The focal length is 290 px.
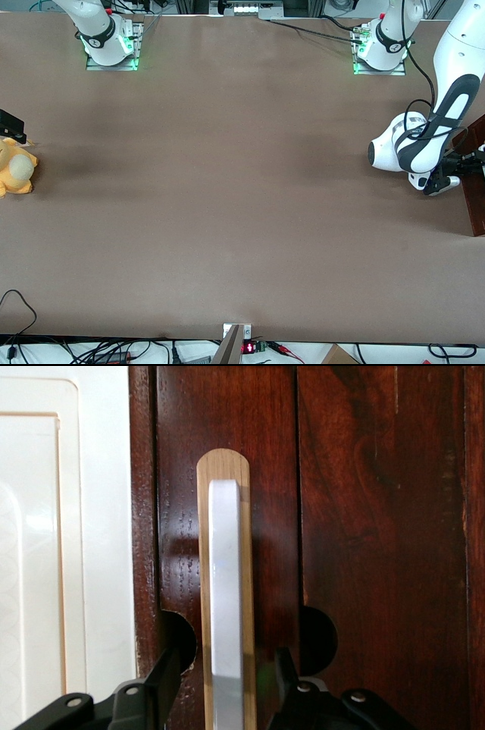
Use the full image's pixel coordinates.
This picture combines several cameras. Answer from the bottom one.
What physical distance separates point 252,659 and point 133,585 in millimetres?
79

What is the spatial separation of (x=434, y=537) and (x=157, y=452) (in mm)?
168

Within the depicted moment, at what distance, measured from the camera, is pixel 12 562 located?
0.17m

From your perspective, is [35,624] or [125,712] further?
[35,624]

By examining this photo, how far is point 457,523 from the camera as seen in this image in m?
0.17

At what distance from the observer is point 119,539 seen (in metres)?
0.17

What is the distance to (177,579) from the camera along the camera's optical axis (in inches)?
6.63

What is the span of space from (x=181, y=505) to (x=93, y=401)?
7.7cm

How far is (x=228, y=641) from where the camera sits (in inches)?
5.37

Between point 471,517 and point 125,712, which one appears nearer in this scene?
point 125,712

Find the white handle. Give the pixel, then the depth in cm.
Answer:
(226, 594), 13.6 cm

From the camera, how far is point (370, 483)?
0.555 ft

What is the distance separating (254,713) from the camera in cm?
16.4

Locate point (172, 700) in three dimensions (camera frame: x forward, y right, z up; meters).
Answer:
(0.141, -0.035, -0.071)

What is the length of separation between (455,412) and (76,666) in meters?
0.27

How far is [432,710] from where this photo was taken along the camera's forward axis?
0.17m

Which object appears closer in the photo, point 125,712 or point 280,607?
point 125,712

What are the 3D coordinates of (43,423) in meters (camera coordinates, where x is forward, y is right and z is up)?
(0.165, -0.113, 0.073)
